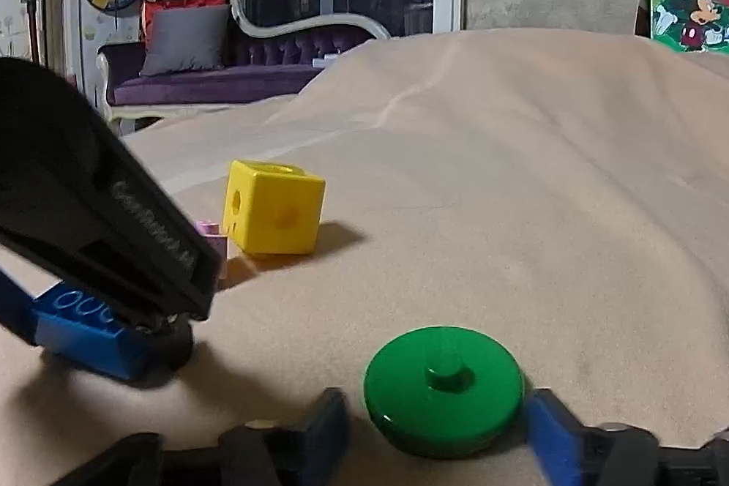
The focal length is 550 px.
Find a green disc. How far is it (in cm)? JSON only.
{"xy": [443, 400], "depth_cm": 13.6}
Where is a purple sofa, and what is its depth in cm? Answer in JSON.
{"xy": [224, 75], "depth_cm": 172.3}
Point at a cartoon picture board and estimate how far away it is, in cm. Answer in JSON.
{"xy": [722, 1], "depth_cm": 70.5}
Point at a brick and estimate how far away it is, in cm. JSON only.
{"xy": [77, 334], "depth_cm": 16.4}
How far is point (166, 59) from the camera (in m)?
1.932
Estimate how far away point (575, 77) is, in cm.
54.7
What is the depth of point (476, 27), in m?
0.928
